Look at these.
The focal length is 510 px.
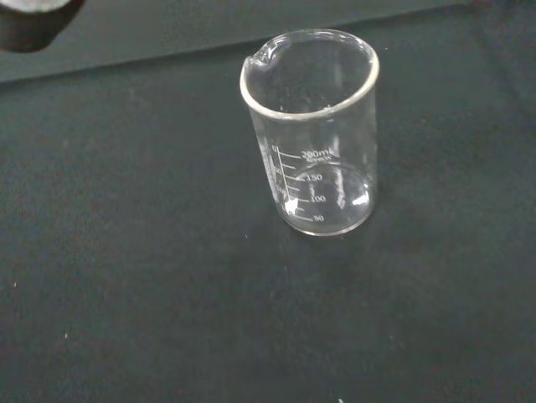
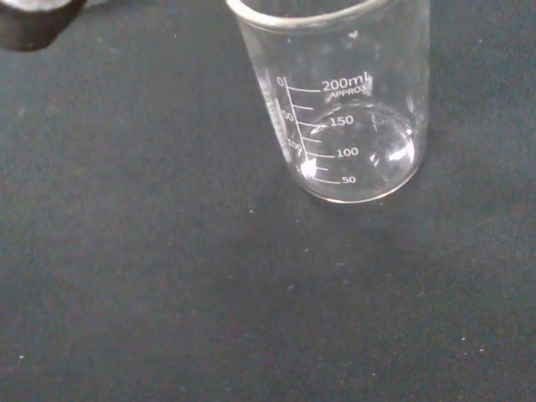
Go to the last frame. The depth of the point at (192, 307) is 8.6 in.
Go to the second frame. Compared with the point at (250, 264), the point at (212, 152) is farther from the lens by 1.7 in.
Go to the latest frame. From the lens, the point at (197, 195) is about 9.9 in away.
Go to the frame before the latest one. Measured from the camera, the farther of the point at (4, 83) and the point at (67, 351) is the point at (4, 83).
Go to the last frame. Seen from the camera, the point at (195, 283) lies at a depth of 8.9 in.
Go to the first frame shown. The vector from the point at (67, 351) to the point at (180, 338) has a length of 2.5 in.
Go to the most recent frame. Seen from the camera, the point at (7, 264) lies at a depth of 10.0 in.
